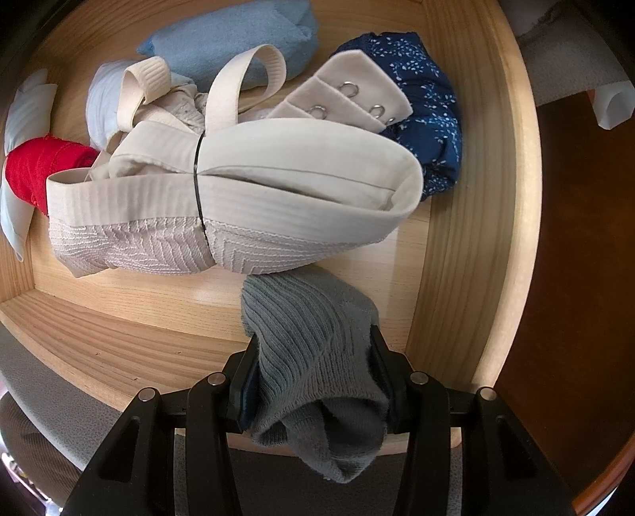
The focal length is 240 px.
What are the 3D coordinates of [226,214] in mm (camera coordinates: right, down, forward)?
(-23, -14, 61)

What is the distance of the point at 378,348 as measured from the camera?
8.7 centimetres

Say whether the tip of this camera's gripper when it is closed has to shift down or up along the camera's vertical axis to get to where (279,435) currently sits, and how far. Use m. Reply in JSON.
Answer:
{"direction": "down", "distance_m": 0.024}

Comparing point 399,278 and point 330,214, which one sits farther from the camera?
point 399,278

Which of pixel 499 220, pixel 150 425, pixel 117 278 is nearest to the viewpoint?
pixel 150 425

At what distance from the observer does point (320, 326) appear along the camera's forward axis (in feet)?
0.288

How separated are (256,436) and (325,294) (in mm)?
62

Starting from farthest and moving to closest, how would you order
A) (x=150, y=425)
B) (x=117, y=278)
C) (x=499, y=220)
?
(x=117, y=278) → (x=499, y=220) → (x=150, y=425)

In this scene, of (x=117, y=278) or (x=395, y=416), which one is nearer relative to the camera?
(x=395, y=416)

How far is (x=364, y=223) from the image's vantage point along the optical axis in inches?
2.51

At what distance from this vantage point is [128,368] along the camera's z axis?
0.396 ft

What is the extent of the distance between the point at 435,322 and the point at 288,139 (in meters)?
0.110

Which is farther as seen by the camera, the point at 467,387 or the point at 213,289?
the point at 213,289

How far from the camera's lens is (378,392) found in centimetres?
6.7

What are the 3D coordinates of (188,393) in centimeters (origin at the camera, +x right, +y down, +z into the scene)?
(-4.2, 4.3, 6.6)

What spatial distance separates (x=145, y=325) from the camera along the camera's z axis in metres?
0.139

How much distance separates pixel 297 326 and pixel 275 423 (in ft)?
0.121

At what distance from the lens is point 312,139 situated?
54mm

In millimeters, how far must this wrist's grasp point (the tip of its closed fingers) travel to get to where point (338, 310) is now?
41

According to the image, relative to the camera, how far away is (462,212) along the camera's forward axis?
0.307 feet

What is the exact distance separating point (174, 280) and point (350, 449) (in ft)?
0.425

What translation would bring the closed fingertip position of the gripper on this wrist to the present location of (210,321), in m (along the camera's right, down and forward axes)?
(-0.066, -0.002, 0.010)

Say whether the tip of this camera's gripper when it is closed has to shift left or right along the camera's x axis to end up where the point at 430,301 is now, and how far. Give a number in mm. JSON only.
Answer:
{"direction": "right", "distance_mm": 62}

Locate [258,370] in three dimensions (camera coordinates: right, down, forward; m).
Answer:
(-0.020, 0.038, 0.081)

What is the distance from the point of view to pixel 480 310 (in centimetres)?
7.8

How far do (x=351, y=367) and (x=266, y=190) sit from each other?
0.196 ft

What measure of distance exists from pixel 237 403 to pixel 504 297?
0.311 ft
